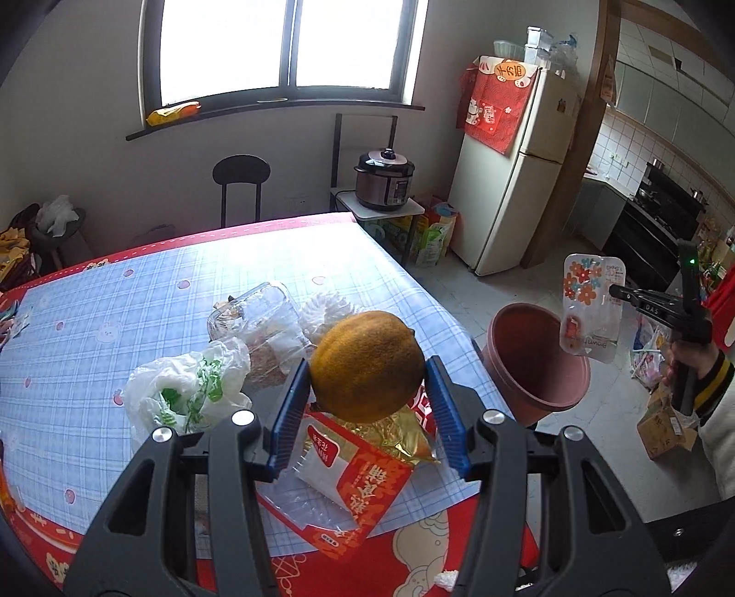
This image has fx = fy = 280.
(1) Is it the brownish-orange fruit seen at (368, 365) or the surface at (482, 435) that's closer to the camera?
Solution: The surface at (482, 435).
(2) is there a red snack packet here
True or false?
Solution: True.
(3) Give a pixel on a crumpled white plastic bag, and its distance along the optical axis in cm.
Solution: (184, 391), 21.5cm
(4) Give the pixel coordinates of a gold foil wrapper.
Solution: (409, 436)
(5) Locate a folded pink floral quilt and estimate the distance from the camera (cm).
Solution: I don't see the folded pink floral quilt anywhere in the frame.
